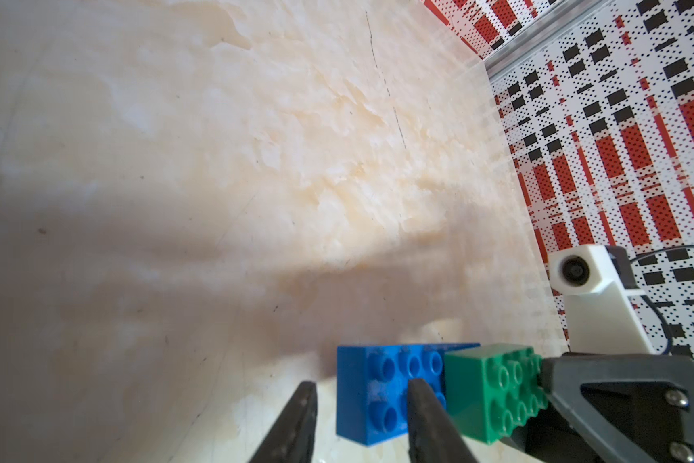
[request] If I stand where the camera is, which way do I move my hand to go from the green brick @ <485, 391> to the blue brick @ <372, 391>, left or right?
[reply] left
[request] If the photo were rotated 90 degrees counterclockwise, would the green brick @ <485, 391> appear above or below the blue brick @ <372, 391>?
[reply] above
